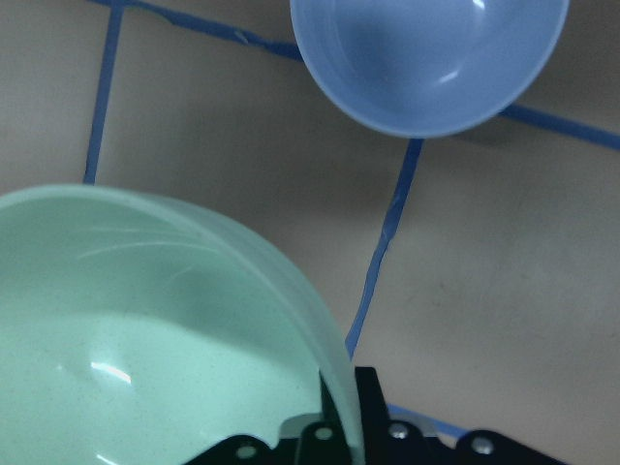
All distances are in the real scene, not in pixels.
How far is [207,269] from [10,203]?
2.94 inches

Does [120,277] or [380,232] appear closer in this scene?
[120,277]

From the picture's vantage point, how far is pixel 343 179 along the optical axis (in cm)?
32.8

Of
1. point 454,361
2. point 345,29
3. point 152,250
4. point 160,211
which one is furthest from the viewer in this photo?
point 454,361

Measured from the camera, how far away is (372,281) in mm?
338

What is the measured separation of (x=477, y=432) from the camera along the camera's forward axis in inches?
4.41

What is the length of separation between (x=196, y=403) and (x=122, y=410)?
0.03 meters

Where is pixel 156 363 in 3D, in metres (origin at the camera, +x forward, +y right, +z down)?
(0.189, -0.067, 0.055)

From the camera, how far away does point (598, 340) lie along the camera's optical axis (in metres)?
0.33

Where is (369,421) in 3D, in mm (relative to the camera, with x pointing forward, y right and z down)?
(119, 14, 50)

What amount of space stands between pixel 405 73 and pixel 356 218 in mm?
105

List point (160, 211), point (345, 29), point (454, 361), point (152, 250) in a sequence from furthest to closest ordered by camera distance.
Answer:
point (454, 361) → point (345, 29) → point (152, 250) → point (160, 211)

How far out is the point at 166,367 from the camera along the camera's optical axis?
0.619 ft

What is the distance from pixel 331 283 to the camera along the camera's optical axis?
342 millimetres

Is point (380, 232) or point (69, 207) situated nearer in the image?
point (69, 207)

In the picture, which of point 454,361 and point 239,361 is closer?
point 239,361

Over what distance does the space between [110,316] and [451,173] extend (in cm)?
23.3

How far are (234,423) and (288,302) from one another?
0.07 m

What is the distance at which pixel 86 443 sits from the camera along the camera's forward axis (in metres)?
0.18

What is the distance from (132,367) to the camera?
18.8cm

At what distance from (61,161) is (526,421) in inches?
16.44

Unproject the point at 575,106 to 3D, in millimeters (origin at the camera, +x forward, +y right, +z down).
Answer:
(297, 169, -82)

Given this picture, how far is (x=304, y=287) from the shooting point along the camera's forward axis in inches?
7.09
